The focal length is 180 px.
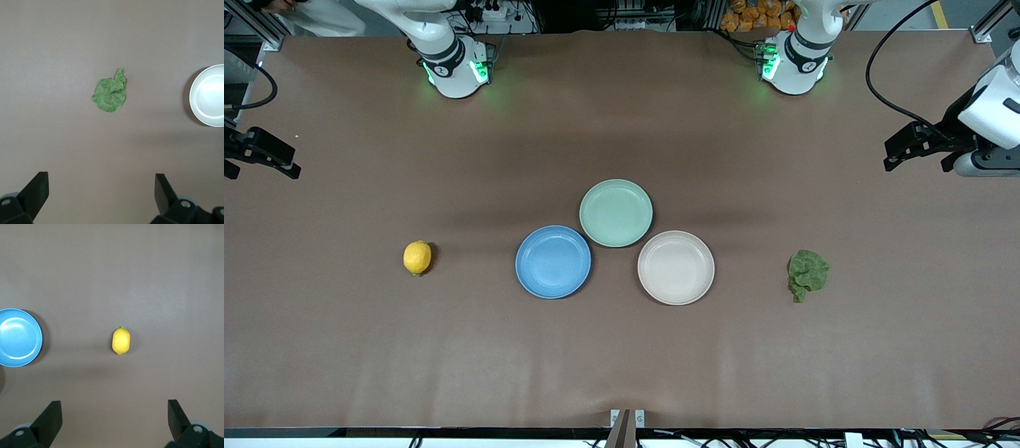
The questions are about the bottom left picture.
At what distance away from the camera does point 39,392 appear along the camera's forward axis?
0.67 meters

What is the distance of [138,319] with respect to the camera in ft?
2.04

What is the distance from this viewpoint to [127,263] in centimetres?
61.0

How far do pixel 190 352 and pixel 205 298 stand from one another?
19.6 centimetres

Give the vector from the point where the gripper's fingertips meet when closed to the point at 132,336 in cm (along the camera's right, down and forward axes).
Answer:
(7.0, -6.0, 46.5)

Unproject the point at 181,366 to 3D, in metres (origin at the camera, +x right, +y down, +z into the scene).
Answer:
(0.249, 0.111, 0.626)

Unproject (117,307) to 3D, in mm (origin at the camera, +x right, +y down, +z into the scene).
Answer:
(21, -99, 624)

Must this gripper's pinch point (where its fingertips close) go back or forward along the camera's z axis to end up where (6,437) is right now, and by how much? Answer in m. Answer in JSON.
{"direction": "back", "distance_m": 0.058}

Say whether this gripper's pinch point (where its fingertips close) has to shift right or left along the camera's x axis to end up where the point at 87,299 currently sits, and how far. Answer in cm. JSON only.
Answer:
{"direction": "left", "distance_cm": 8.4}

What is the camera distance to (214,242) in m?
0.58

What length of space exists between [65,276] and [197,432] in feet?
2.05

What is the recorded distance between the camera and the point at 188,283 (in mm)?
602

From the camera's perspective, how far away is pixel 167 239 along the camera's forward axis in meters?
0.59

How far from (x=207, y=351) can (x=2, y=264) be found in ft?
2.52

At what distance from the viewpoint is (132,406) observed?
2.130 feet

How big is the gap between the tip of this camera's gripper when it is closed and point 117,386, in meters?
0.50

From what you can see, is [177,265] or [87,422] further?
[87,422]

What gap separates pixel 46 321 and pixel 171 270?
0.47m

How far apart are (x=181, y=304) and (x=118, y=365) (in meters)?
0.31

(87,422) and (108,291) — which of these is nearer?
(108,291)

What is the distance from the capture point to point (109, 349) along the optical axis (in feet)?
2.09

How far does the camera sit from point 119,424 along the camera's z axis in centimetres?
65.8

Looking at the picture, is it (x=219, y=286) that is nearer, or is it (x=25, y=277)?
(x=219, y=286)

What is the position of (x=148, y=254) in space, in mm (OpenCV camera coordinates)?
(123, -278, 603)

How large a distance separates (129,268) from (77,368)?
15.54 inches
